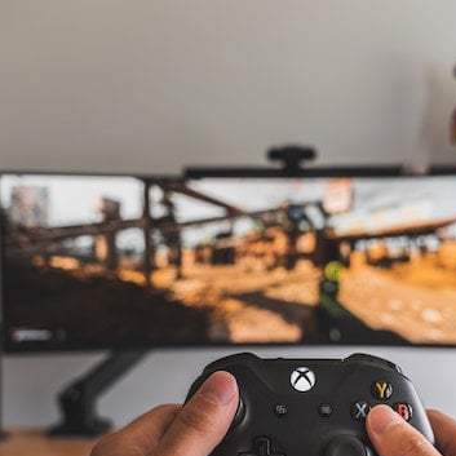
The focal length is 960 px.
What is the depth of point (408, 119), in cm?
206.6
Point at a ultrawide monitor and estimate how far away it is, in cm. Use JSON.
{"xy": [301, 257], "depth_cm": 185.2}
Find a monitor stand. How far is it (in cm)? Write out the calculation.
Position in the image: (89, 394)
Opposite edges: (60, 437), (127, 350)
Size in pixels = sqrt((127 - 60)**2 + (437 - 350)**2) = 110 px
Physical size ~ 21.9 cm
Depth = focal length * physical size / size in pixels = 960 * 21.9 / 110 = 191.1 cm
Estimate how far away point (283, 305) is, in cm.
186.2
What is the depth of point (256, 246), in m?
1.843
